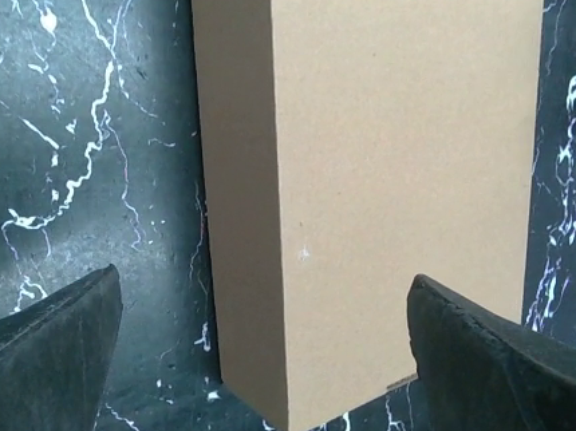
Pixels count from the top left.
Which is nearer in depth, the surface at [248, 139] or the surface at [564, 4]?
surface at [248, 139]

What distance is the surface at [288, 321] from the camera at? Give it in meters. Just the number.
0.219

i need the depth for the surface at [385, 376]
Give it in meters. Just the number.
0.260

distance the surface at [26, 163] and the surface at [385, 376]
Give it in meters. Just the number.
0.191

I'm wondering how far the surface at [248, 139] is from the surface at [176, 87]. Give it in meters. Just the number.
0.050

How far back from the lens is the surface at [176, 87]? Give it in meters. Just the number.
0.240

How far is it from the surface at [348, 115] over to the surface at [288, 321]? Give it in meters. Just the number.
0.090

